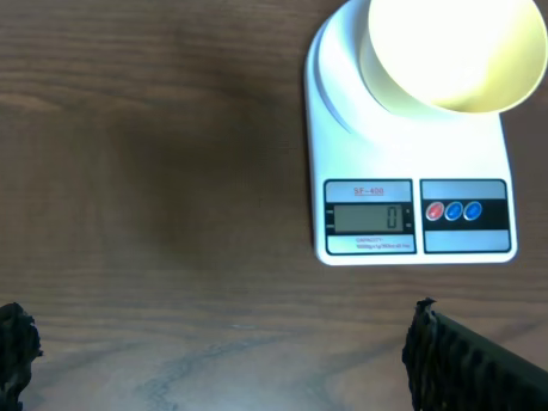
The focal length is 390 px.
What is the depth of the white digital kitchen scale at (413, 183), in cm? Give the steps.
Actual size ≈ 15.2 cm
Edges: (309, 134), (501, 123)
Size in the image = √((501 − 309)² + (134 − 123)²) = 192 px
Distance from the camera = focal length × actual size ÷ size in the image = 390 × 15.2 ÷ 192 = 30.9 cm
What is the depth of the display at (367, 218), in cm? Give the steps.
Actual size ≈ 5.0 cm
Edges: (334, 218), (401, 218)
Size in the image = 401 − 334 = 67 px
Distance from the camera = focal length × actual size ÷ size in the image = 390 × 5.0 ÷ 67 = 29.1 cm
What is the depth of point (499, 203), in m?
0.29
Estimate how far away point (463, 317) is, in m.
0.29
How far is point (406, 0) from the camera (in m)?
0.28
